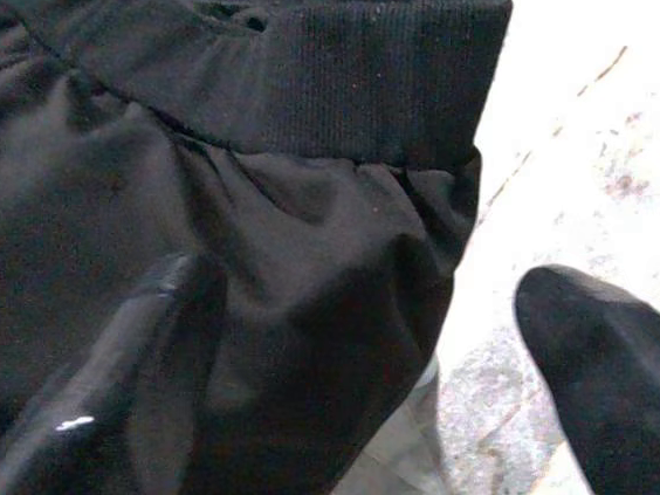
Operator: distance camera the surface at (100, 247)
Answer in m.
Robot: About 0.119 metres
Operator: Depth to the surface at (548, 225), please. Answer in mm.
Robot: About 758 millimetres
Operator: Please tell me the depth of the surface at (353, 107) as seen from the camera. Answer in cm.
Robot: About 11.9 centimetres
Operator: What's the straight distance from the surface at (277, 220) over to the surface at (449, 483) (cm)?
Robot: About 65.6 centimetres
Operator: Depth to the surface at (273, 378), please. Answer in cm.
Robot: About 11.0 centimetres
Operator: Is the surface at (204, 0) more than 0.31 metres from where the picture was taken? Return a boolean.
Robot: False
